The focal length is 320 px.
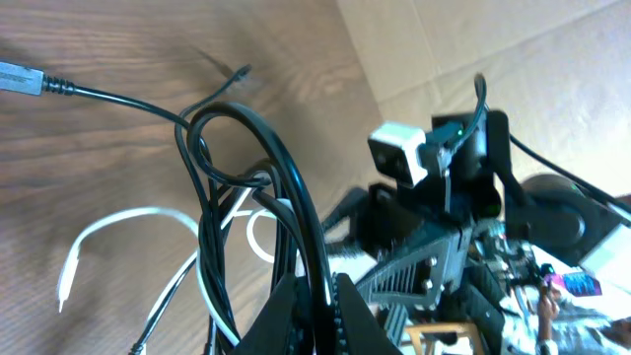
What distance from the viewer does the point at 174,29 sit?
1.148 ft

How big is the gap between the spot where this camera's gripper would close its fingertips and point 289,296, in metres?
0.02

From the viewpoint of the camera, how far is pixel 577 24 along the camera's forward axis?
673 millimetres

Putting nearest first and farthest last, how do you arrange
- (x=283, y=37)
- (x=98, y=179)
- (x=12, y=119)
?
1. (x=12, y=119)
2. (x=98, y=179)
3. (x=283, y=37)

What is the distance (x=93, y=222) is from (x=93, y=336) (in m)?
0.08

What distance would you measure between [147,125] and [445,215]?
26.9 cm

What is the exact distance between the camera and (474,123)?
267 mm

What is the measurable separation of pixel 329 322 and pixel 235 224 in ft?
0.94

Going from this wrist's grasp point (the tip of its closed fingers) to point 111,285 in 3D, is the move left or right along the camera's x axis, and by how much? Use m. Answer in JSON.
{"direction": "left", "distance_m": 0.152}

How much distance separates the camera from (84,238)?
228mm

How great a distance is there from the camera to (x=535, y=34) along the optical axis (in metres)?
0.70

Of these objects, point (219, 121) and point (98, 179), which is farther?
point (219, 121)

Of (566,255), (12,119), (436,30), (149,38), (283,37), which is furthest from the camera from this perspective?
(436,30)

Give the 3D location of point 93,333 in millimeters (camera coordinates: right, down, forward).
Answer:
(-155, 107, 218)

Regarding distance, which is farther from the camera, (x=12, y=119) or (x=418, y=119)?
(x=418, y=119)

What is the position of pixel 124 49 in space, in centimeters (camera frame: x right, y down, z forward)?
(-17.9, -11.9, 29.4)

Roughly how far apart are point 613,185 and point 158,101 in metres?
0.92

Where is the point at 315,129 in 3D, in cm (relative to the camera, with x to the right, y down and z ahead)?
(-0.5, -8.4, 55.6)

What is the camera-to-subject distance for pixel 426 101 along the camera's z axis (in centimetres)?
82.1

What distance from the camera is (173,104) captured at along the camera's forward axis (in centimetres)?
32.3

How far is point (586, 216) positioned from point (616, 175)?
63.7 cm

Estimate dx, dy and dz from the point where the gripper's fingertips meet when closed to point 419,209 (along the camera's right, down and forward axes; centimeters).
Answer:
(7.9, -1.0, 15.0)

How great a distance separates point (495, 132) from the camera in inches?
11.01

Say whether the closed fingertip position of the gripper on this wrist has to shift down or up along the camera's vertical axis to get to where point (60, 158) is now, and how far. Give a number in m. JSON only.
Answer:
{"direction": "up", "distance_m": 0.048}

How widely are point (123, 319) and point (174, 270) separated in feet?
0.17

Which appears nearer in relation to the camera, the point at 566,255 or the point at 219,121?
the point at 566,255

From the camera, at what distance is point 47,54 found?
24.0 centimetres
